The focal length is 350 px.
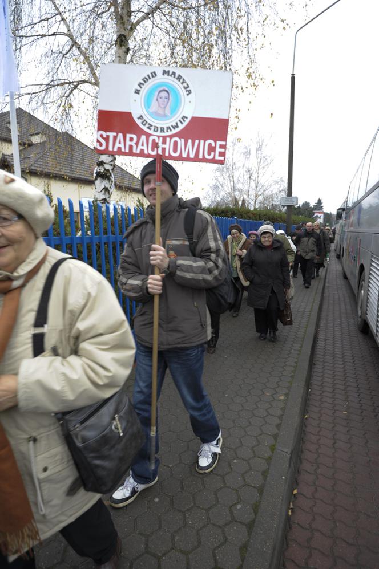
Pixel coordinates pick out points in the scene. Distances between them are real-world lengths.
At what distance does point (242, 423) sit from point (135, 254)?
2019mm

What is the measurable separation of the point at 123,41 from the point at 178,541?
8071 millimetres

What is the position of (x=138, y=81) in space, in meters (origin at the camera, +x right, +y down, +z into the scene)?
(-0.34, -1.35, 2.31)

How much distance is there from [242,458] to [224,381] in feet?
4.84

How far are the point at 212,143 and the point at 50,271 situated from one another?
61.0 inches

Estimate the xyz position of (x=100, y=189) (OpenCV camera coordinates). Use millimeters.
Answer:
(-1793, -1919, 6953)

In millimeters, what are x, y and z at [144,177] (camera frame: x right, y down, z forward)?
(-282, -674, 2180)

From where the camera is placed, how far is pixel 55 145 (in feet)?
28.8

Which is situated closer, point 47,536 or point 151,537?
point 47,536

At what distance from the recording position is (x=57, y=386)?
1160mm

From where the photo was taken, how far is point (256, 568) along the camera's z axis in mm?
1855

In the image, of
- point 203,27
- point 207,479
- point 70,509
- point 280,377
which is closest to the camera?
point 70,509

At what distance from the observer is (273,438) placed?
3.05 m

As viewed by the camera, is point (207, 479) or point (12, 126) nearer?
point (207, 479)

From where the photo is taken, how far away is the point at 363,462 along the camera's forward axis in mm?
2916

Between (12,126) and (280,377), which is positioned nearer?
(12,126)

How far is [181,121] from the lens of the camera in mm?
2291

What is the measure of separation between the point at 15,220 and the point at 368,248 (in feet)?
19.3

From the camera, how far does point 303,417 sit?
11.7 ft

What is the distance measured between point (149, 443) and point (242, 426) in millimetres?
1209

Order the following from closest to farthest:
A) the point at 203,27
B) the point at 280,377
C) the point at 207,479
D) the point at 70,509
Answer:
the point at 70,509 < the point at 207,479 < the point at 280,377 < the point at 203,27

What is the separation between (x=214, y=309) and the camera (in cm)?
235

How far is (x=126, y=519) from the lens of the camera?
7.19 ft
